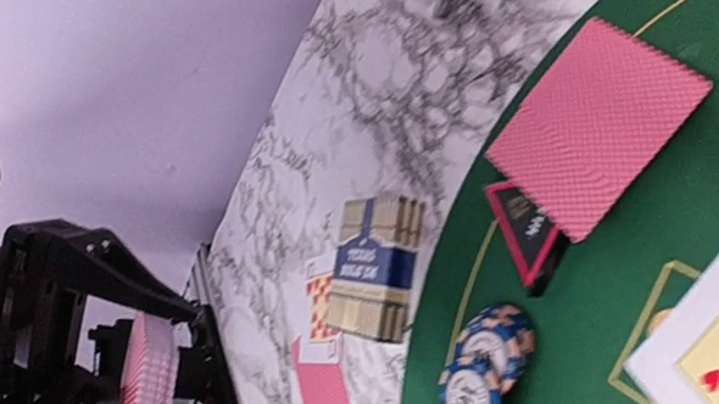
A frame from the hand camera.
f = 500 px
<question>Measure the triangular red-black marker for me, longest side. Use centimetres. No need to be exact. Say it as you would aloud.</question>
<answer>Five centimetres.</answer>
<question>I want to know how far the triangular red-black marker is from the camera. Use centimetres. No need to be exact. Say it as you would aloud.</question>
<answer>Twenty-two centimetres.</answer>
